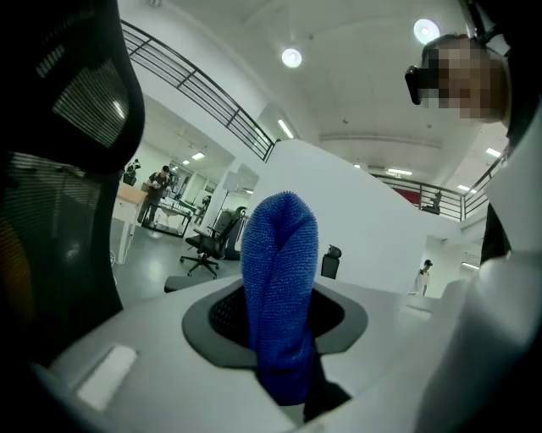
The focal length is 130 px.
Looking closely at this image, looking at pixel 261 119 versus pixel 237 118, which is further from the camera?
pixel 261 119

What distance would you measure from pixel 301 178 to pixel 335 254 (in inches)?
71.62

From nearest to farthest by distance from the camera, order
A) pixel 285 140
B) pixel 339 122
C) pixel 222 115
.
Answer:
pixel 222 115 < pixel 285 140 < pixel 339 122

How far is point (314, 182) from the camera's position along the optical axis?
8.566 ft

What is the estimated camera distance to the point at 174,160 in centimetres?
482.6

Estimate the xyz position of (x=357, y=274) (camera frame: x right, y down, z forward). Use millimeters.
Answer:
(1306, 959, 1637)

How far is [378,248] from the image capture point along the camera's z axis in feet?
5.177

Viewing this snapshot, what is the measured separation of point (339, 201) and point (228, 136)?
9.697ft

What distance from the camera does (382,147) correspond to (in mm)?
4189

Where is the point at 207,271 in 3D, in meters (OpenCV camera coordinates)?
(-1.036, 0.959, 1.810)

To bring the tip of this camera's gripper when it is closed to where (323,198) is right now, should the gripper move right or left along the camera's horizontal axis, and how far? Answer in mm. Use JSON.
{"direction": "right", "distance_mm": 988}

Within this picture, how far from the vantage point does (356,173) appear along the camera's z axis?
2.136m

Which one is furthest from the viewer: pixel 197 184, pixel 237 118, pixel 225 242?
pixel 197 184

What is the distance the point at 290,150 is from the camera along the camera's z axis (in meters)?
3.407

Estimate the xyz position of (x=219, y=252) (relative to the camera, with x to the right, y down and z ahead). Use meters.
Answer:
(-0.751, 0.574, 1.695)

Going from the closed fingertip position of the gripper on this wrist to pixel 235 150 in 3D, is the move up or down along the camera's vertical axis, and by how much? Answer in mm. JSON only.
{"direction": "up", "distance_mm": 1644}

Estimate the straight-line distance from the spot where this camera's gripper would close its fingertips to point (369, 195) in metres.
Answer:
2.461

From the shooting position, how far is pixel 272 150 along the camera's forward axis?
12.804 ft

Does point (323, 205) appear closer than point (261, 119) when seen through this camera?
Yes

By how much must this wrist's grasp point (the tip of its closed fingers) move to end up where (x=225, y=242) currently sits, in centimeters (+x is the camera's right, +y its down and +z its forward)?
(-72.2, 40.6, 174.2)

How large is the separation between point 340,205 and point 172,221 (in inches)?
151.39

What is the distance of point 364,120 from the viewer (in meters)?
3.671

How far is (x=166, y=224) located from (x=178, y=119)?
2.459 meters

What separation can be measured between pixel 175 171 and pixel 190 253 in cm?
491.6

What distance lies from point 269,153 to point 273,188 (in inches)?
56.96

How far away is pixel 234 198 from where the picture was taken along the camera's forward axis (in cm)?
755.1

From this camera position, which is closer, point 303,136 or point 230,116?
point 230,116
